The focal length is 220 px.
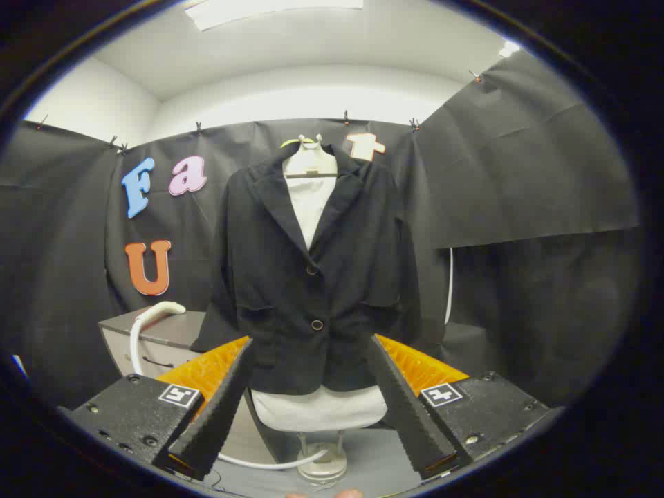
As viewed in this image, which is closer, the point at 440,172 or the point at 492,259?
the point at 492,259

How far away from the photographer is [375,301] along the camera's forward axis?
436 mm

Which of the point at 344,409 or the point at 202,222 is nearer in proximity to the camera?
the point at 344,409

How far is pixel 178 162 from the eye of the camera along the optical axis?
2.787 ft

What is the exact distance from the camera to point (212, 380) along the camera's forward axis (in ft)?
0.263

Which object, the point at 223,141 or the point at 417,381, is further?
the point at 223,141

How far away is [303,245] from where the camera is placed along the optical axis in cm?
42.0

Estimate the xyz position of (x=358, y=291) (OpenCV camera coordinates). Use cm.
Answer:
(5.4, 9.6, 43.4)

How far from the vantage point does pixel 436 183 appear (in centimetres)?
88.4

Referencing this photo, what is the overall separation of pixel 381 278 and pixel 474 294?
598 millimetres

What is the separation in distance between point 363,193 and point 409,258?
0.194m

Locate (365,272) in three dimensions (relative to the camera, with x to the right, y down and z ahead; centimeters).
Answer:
(6.8, 5.3, 44.3)

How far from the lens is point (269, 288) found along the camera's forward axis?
1.327 ft

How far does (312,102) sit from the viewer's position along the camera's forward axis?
1030 mm

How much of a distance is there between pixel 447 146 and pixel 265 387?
3.654 ft

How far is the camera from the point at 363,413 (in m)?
0.356

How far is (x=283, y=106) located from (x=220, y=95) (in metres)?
0.578
